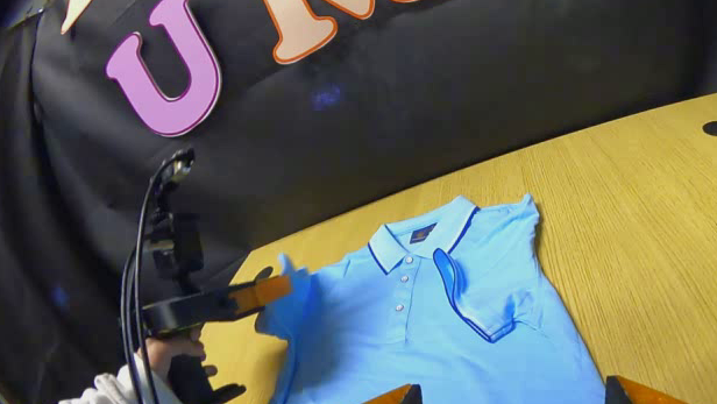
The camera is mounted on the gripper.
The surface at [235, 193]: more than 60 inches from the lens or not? Nope
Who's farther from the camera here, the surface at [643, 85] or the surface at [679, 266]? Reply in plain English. Farther: the surface at [643, 85]
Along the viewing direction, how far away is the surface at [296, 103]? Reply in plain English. That's 24.6 inches.
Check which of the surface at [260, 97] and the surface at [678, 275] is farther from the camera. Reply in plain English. It would be the surface at [260, 97].
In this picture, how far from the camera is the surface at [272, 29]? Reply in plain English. I'd say 22.0 inches.
